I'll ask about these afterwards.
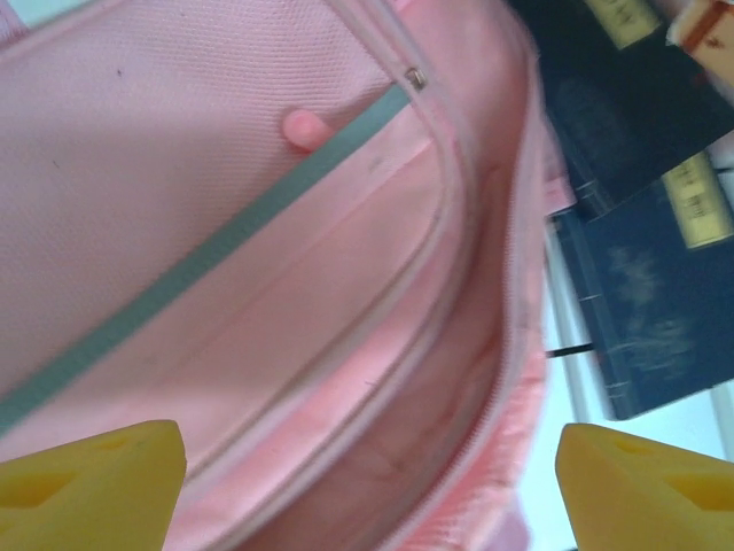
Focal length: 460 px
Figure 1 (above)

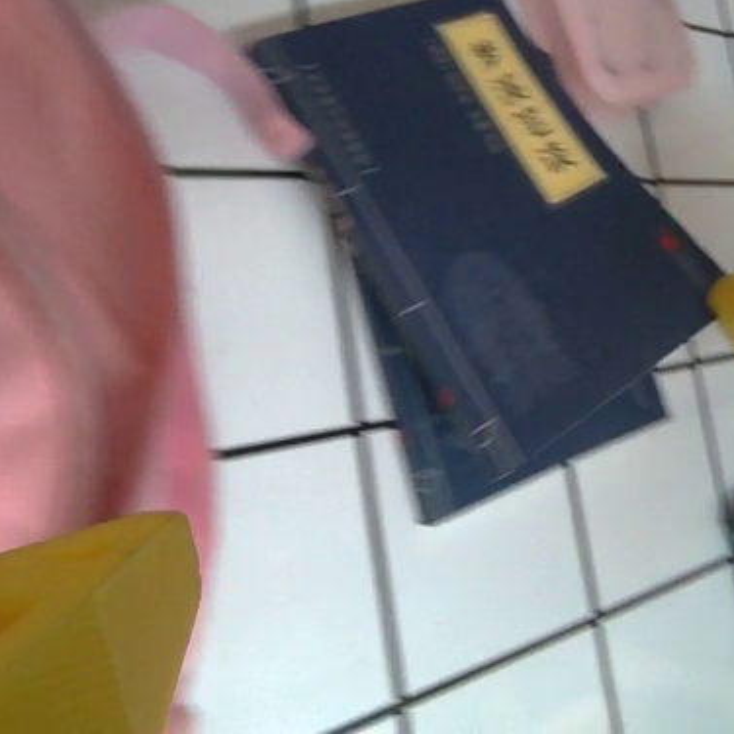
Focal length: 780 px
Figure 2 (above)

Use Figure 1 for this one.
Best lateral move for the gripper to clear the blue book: left.
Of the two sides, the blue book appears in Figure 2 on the right.
